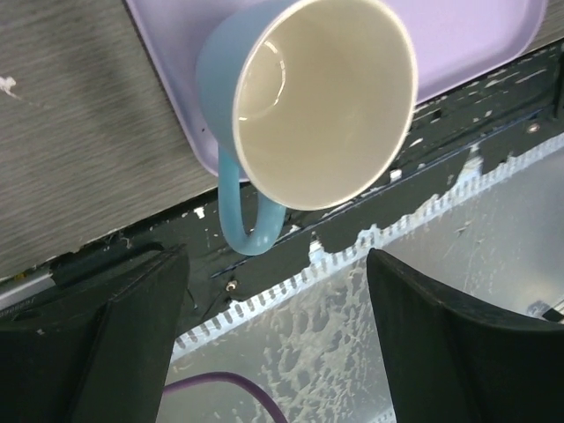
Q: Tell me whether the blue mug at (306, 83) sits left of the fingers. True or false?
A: false
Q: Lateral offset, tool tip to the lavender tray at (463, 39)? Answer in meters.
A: 0.145 meters right
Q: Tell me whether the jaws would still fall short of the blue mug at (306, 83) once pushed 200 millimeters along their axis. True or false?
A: false
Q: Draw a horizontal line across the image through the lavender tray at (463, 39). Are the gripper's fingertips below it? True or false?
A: true
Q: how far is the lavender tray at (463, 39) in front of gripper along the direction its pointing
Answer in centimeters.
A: roughly 19.8 centimeters
